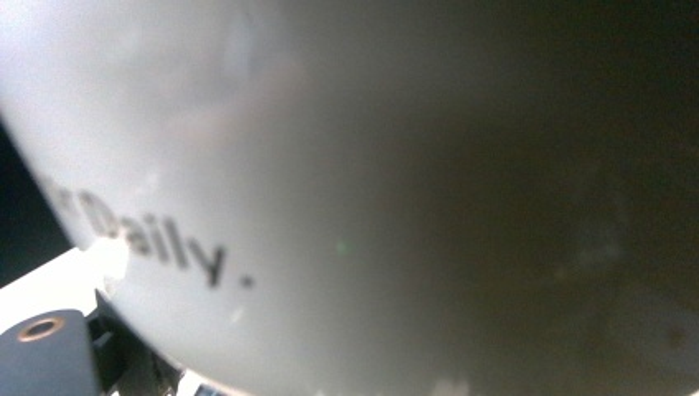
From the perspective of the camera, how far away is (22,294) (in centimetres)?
37.8

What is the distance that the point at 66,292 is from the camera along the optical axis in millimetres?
379

